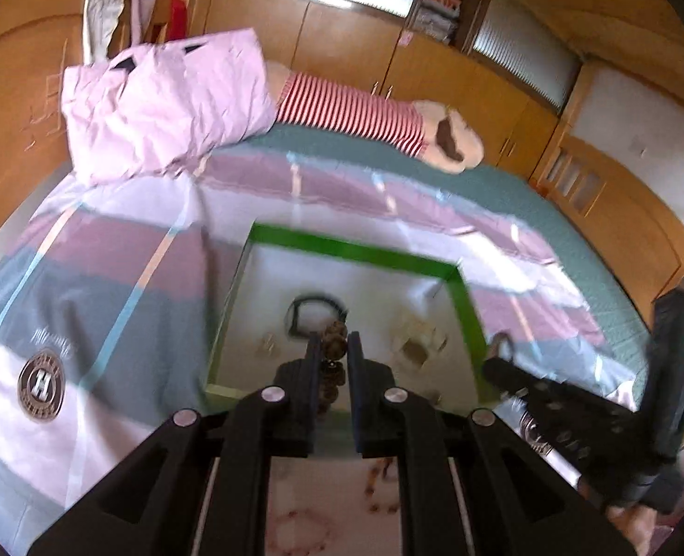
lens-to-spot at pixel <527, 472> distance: 1.8 in
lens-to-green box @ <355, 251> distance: 13.8 in
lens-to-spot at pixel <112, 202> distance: 14.2 in
